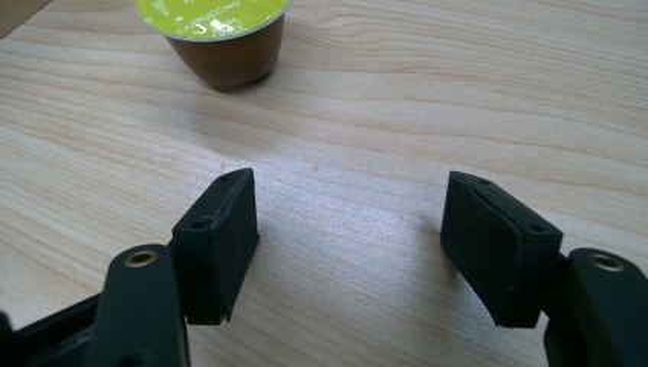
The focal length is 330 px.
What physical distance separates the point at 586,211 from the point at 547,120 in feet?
0.13

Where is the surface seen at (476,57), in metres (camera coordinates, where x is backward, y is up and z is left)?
(-0.149, 0.057, -0.069)

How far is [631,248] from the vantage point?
107 mm

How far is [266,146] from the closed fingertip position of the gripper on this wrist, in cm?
3.8

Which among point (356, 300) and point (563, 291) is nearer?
point (563, 291)

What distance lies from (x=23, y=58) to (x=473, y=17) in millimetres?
209

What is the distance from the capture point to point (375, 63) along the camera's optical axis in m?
0.15

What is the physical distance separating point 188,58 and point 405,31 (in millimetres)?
100

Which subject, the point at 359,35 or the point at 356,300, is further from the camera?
the point at 359,35

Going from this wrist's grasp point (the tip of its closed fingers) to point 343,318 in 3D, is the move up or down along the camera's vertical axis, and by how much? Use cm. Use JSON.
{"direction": "down", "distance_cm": 3.3}

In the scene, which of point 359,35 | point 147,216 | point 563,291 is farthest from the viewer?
point 359,35

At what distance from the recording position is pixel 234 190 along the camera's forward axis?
7.7 centimetres

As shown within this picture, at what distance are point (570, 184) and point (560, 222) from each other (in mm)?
17

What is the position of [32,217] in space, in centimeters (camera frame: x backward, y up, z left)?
(-11.0, -1.2, 9.7)

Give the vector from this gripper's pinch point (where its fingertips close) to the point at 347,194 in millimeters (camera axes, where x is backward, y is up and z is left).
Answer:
(-3, 2, 0)

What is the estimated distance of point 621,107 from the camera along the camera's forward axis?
13.5 centimetres

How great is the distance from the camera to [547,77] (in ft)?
0.47

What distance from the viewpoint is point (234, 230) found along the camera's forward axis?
0.07 metres

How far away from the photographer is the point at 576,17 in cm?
16.3

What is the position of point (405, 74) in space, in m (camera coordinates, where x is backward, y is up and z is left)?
(-0.143, 0.047, -0.036)

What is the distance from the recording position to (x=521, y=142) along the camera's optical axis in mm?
126

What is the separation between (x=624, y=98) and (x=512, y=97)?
47mm

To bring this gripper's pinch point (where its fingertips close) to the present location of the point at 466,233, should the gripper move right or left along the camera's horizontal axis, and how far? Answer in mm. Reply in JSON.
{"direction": "right", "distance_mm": 26}

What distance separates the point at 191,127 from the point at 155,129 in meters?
0.01

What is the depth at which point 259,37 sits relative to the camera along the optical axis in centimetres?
10.8

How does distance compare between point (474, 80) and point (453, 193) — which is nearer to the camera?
point (453, 193)

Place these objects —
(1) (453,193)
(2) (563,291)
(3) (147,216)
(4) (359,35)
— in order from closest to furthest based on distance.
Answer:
(2) (563,291) → (1) (453,193) → (3) (147,216) → (4) (359,35)
